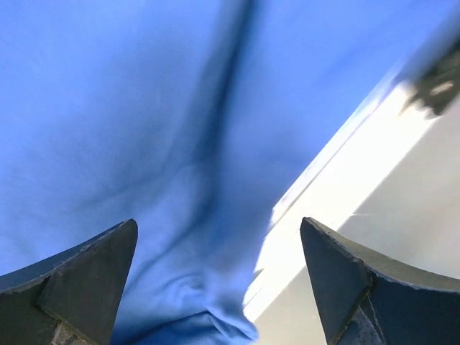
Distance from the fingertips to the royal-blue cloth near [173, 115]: 8.6 cm.
